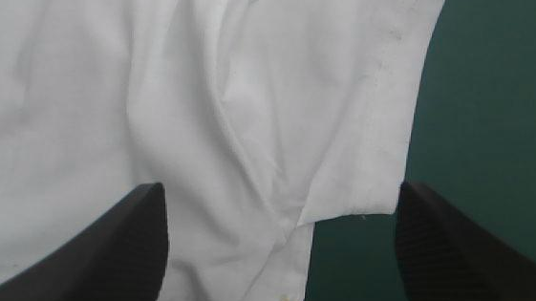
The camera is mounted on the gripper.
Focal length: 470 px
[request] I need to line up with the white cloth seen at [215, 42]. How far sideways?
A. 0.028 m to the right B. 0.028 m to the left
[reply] B. 0.028 m to the left
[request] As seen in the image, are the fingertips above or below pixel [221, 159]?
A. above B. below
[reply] B. below
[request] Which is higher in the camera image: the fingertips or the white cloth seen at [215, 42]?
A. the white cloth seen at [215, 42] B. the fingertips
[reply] A. the white cloth seen at [215, 42]
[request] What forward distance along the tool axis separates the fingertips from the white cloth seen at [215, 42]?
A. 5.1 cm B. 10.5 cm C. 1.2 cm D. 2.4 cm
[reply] B. 10.5 cm
